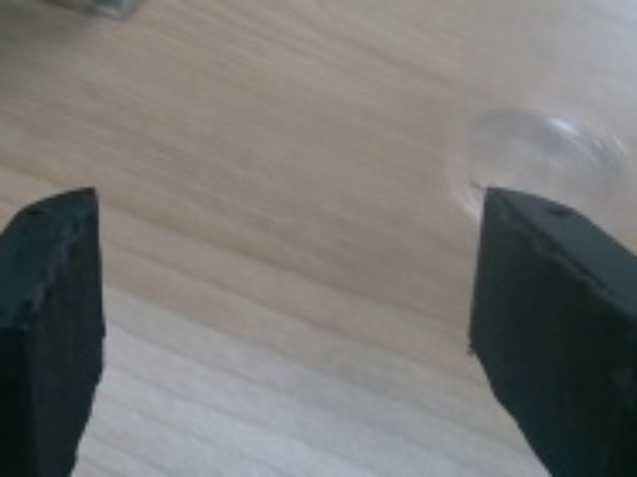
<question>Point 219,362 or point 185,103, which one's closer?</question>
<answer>point 219,362</answer>
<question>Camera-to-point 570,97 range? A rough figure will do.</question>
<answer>16 cm</answer>
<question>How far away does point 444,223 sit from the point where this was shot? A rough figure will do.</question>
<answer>20 cm</answer>
